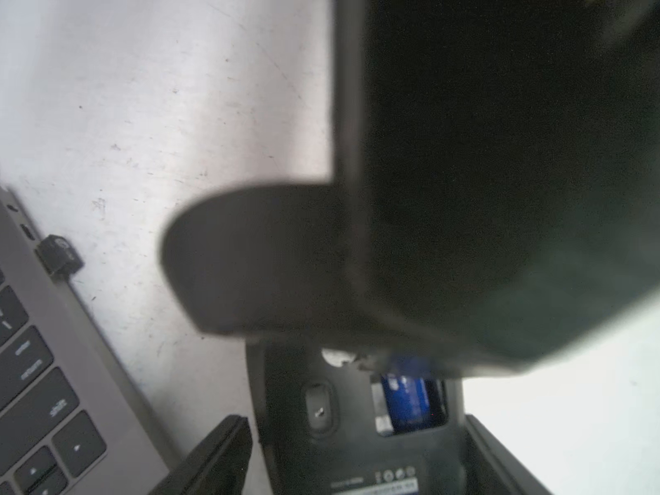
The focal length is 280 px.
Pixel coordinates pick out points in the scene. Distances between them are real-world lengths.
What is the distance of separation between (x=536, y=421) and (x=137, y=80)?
0.204 m

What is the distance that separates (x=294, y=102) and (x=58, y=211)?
11.2 cm

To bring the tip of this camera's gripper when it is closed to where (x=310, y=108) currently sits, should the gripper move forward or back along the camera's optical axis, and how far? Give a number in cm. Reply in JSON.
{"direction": "forward", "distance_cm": 2.2}

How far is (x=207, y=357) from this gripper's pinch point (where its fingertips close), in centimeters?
5.0

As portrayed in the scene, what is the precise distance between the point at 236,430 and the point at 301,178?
8.4cm

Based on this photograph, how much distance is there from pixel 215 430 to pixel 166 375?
0.146 feet

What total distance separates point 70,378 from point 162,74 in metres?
0.124

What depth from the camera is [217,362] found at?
0.347 ft

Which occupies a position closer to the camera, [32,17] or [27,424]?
[27,424]

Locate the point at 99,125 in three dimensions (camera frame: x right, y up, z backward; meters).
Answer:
(-0.102, 0.051, -0.122)

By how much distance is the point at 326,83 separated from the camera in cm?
11.7

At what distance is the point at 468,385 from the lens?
100mm

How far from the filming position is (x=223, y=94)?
120 millimetres

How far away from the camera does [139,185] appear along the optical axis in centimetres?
11.7

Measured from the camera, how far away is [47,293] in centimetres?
10.7

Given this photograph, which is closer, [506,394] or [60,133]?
[506,394]

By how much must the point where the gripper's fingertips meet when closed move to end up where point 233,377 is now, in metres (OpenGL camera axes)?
(-0.035, 0.006, -0.011)

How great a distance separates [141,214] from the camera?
0.116 meters

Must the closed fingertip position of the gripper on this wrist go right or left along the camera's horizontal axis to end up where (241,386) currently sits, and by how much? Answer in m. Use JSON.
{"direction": "left", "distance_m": 0.032}

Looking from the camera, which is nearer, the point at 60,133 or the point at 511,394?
the point at 511,394

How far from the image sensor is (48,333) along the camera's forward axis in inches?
4.19

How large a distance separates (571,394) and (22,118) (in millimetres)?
250

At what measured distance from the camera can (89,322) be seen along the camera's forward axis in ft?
0.358

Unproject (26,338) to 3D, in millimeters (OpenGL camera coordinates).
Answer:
(-122, -34, -107)

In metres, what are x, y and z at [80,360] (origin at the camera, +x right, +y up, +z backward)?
(-0.097, -0.041, -0.104)
